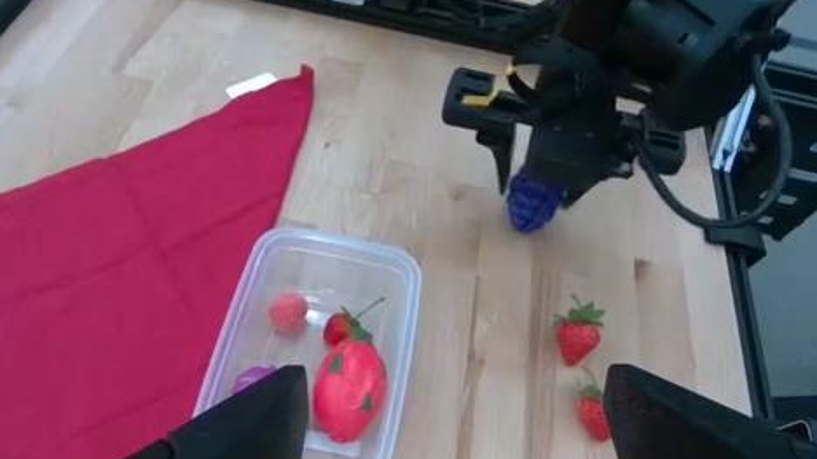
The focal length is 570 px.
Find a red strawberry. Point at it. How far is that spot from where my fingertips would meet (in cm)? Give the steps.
Where the fingertips would meet: at (461, 395), depth ≈ 11.0 cm
Red strawberry: at (576, 325), depth ≈ 43.5 cm
Forward = object depth - fingertip depth = 43.5 - 11.0 = 32.5 cm
Right of the fingertips ≈ 11.9 cm
Down from the fingertips ≈ 0.3 cm
Distance = √(forward² + right² + down²) = √(32.5² + 11.9² + 0.3²) = 34.6 cm
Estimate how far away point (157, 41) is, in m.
0.569
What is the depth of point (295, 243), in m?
0.410
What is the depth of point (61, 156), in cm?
47.8
